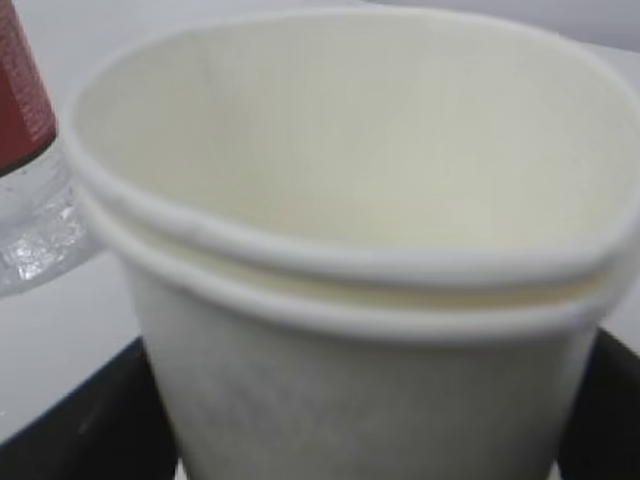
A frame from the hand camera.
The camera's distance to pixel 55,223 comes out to 22.6 centimetres.
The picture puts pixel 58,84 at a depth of 39.0 centimetres.
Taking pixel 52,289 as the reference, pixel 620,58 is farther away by 9.5 centimetres.
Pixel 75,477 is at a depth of 8.4 centimetres.
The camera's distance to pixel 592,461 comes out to 10.2 centimetres.
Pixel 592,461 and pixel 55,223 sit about 17.5 centimetres from each other.
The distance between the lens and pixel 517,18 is 38.3 centimetres.
